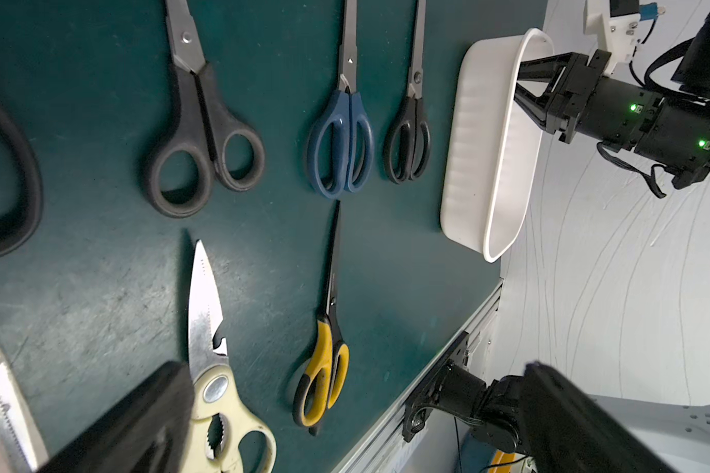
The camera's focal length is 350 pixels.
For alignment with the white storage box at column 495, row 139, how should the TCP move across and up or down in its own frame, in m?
0.138 right, 0.028 down
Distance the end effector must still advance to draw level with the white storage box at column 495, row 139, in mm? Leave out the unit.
269
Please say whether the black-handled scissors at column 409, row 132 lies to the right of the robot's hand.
yes
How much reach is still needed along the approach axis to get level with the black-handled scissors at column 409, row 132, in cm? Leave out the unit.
23.6
